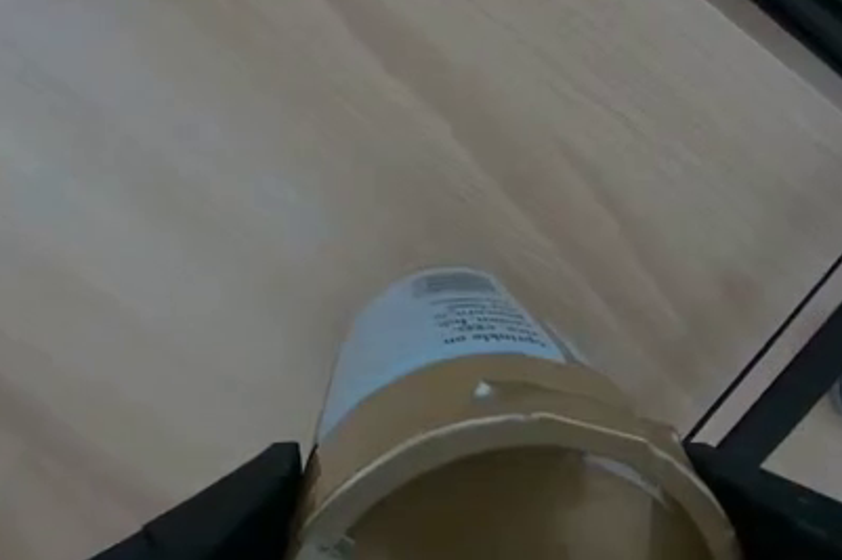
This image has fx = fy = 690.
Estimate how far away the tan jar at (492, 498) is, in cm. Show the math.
Physical span ≈ 4.9 cm
Edges: (303, 498), (714, 498)
Apparent span = 714 - 303 = 411 px
Distance from the camera = focal length × physical span / apparent span = 690 × 4.9 / 411 = 8.2 cm
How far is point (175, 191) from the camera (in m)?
0.189
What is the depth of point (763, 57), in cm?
17.6
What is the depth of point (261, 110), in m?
0.183
